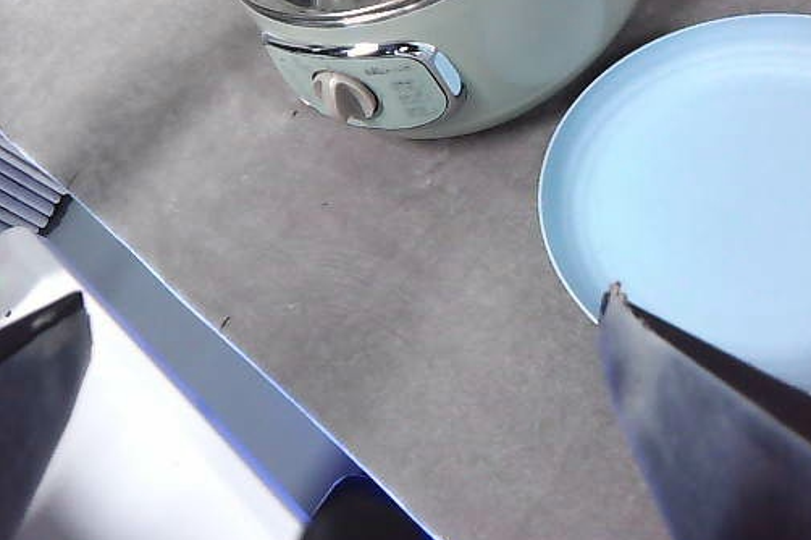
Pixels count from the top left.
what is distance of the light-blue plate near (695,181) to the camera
38.2 centimetres.
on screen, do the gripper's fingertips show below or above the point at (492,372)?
Above.
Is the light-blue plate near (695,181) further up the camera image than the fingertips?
Yes.
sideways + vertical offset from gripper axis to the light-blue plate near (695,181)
Right 18.2 centimetres and down 7.1 centimetres.
